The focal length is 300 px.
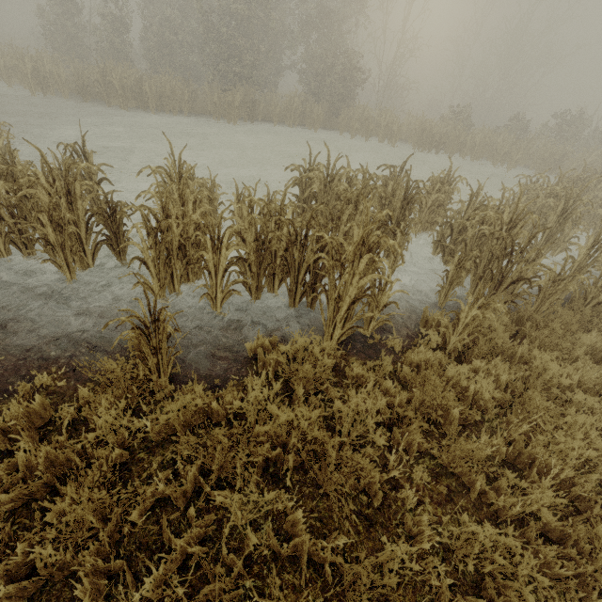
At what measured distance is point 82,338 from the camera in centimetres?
386

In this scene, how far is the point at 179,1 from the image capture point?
2217 cm

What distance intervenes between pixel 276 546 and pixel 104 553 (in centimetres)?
123

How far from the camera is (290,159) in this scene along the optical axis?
43.8 ft

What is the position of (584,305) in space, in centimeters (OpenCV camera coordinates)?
(496, 7, 527)

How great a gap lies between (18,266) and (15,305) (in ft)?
3.65

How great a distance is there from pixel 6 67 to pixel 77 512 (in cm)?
2472

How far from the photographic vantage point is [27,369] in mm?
3385

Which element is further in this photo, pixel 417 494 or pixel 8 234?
pixel 8 234

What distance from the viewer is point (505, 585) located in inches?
90.6

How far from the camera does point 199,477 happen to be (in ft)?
8.21

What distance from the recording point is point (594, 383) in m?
3.97

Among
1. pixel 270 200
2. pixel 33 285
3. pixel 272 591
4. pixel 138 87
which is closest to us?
pixel 272 591

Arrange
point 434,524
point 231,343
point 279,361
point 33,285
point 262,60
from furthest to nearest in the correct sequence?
point 262,60 → point 33,285 → point 231,343 → point 279,361 → point 434,524

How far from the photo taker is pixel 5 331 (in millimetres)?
3785

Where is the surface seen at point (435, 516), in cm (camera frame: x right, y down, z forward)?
(123, 197, 275)

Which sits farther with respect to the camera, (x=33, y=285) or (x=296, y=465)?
(x=33, y=285)

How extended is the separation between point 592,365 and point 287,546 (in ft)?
16.1

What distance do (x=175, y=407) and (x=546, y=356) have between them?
4428 mm

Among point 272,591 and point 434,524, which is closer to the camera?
point 272,591

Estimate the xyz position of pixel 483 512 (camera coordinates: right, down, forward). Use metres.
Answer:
(1.72, 1.99, 2.83)

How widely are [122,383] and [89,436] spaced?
58cm

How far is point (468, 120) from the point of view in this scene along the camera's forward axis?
69.7ft
